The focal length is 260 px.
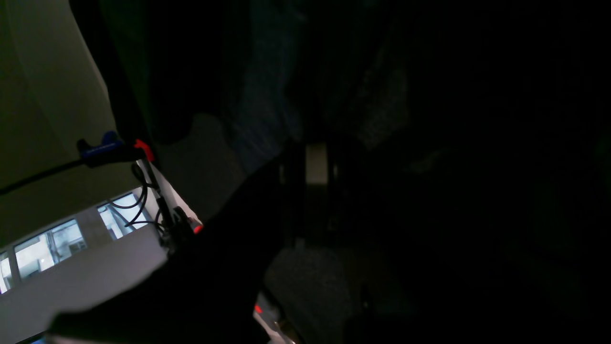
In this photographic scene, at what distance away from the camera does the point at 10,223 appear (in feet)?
1.562

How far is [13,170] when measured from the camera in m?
0.445

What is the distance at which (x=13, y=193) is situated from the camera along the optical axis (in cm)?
45.9

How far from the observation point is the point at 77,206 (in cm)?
54.6

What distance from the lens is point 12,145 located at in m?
0.433

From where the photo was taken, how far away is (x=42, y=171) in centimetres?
47.7

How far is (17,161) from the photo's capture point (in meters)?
0.446

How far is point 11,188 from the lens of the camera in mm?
451

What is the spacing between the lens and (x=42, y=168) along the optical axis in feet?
1.561
